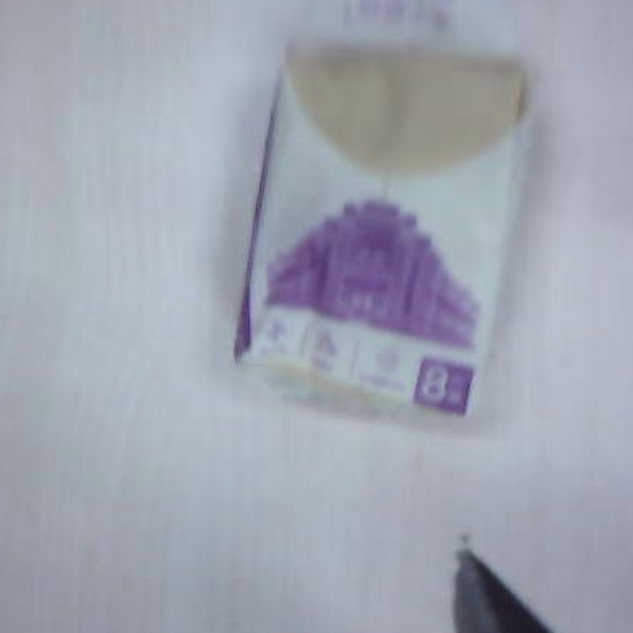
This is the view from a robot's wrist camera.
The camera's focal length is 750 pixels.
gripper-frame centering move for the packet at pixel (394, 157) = right 4 cm; up 3 cm
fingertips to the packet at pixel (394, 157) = 9 cm
